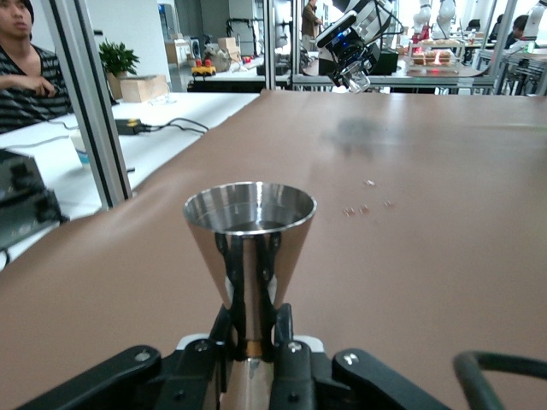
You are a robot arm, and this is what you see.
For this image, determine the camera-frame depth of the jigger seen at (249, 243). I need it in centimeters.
10.1 cm
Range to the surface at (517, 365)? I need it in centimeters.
28.5 cm
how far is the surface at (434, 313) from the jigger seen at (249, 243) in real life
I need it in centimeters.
33.1 cm
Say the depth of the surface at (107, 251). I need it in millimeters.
468 mm
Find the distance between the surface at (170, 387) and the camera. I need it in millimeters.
90 mm
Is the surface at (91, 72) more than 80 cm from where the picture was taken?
No
